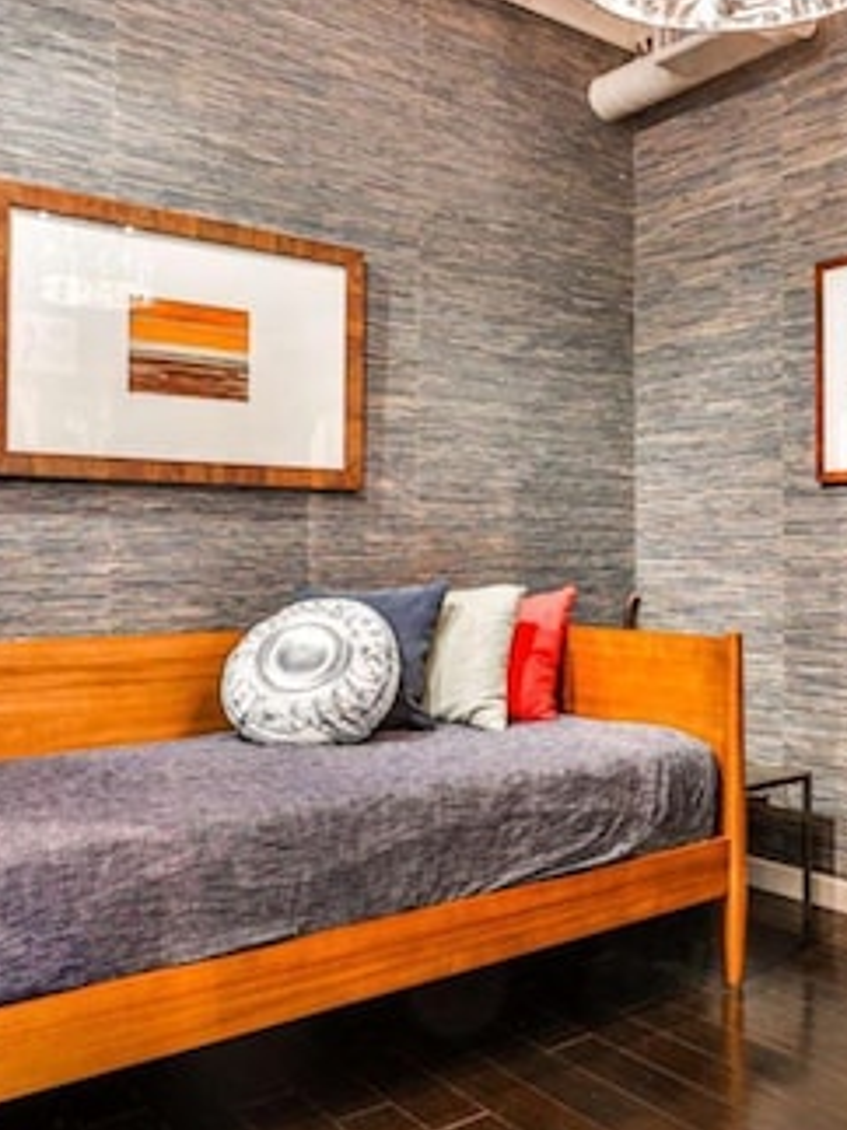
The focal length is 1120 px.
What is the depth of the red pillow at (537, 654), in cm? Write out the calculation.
Edges: (547, 589), (530, 722)
True size ~ 36.7 cm
Size in pixels = sqrt((547 - 530)**2 + (722 - 589)**2) = 134 px
Depth = focal length * true size / size in pixels = 1120 * 36.7 / 134 = 306.7 cm
